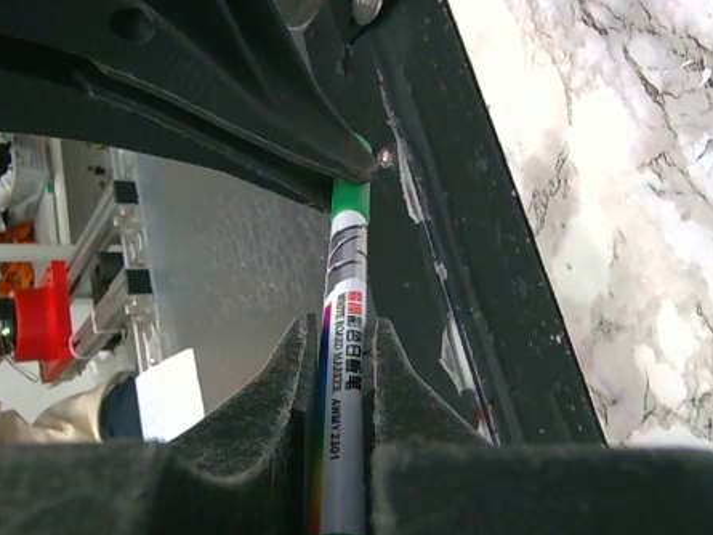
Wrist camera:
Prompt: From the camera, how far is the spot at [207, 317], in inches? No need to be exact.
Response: 24 in

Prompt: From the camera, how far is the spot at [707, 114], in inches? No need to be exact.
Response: 9 in

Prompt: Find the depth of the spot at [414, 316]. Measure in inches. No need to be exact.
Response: 14 in

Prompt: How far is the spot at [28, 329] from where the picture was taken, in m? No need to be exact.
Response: 0.91 m

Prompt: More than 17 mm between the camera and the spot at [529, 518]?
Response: Yes

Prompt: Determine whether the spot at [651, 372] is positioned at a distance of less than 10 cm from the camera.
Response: No

